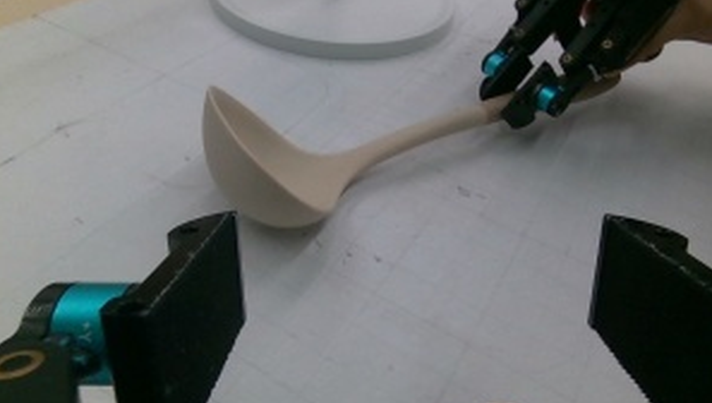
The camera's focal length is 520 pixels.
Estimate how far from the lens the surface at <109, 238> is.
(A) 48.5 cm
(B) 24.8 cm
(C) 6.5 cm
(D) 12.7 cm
(B)
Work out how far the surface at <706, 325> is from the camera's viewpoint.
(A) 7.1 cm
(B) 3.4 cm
(A)
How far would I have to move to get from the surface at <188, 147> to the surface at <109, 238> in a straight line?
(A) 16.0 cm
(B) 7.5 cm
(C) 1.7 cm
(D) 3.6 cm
(B)
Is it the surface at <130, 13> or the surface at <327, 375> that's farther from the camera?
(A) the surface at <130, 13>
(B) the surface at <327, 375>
(A)
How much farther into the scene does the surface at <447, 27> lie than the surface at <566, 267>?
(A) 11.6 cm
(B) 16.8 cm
(B)
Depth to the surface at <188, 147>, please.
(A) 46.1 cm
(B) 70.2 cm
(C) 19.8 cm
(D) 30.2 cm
(D)
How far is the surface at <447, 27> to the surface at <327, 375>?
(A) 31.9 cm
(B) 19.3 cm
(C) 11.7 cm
(A)
